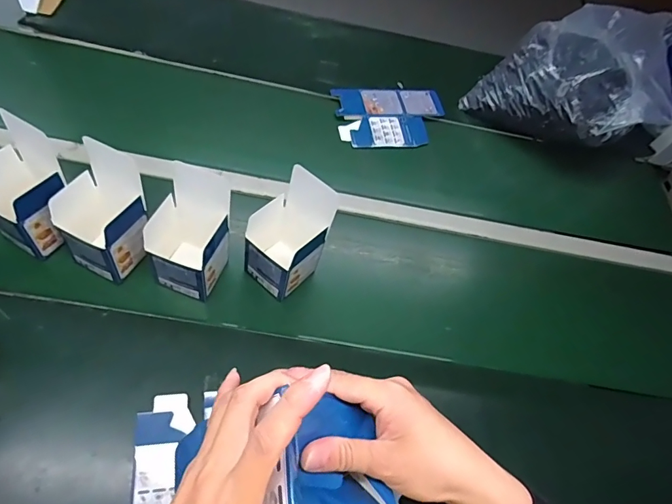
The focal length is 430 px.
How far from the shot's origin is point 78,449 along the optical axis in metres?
0.492

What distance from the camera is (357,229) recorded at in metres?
0.746

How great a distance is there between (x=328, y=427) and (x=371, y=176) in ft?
1.948

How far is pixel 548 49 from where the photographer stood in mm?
862

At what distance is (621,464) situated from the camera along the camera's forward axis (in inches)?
25.47

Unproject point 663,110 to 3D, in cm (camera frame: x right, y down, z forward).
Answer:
(65.3, -28.4, 89.2)

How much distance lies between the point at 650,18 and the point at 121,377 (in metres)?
1.152

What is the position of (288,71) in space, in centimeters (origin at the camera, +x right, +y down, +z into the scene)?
(-11.4, -42.5, 100.4)

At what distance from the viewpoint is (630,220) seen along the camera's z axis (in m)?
0.967

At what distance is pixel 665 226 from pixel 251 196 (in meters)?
0.865

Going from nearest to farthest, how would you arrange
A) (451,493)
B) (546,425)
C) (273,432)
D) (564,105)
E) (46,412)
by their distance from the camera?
1. (273,432)
2. (451,493)
3. (46,412)
4. (546,425)
5. (564,105)

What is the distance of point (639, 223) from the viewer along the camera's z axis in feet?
3.153

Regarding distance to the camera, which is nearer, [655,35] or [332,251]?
[332,251]

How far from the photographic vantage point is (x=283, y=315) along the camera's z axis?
0.655 metres

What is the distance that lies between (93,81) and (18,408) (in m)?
0.620

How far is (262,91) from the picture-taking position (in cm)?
86.3

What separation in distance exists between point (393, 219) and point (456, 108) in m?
0.346

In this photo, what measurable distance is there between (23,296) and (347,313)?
0.458 m

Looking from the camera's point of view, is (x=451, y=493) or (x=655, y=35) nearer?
(x=451, y=493)

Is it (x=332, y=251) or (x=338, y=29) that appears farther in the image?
(x=338, y=29)

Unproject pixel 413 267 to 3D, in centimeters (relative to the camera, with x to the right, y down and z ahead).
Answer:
(13.0, 2.6, 73.0)

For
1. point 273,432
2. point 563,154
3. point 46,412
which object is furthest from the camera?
point 563,154

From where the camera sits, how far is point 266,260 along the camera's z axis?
23.36 inches
